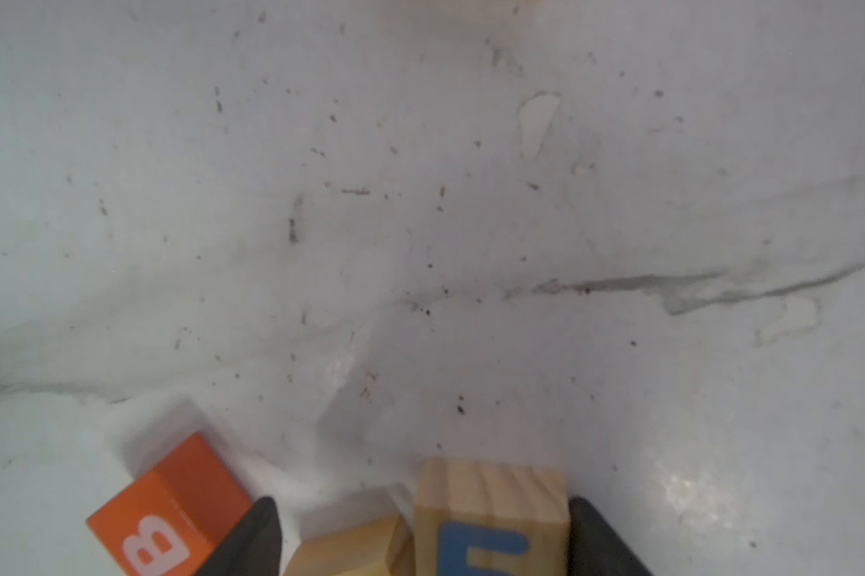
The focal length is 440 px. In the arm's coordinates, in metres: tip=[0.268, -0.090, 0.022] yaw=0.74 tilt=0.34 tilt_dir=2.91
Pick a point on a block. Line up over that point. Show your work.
Block: pixel (492, 513)
Spot straight below the gripper: (427, 524)
Error right in the image ≈ 0.014 m
Error up in the image ≈ 0.010 m
Image right, in the arm's axes = (cos(yaw), sin(yaw)) = (cos(0.74), sin(0.74)) = (0.738, 0.674)
Image up, in the arm's axes = (-sin(yaw), cos(yaw)) = (-0.674, 0.738)
Move = error right * image right + error up * image up = 0.014 * (0.738, 0.674) + 0.010 * (-0.674, 0.738) = (0.004, 0.017) m
New position = tip + move = (0.268, -0.090) + (0.004, 0.017) = (0.272, -0.073) m
Distance to move = sqrt(0.004^2 + 0.017^2) = 0.017 m
Lined up already (within 0.02 m)? 0.017 < 0.02, so yes
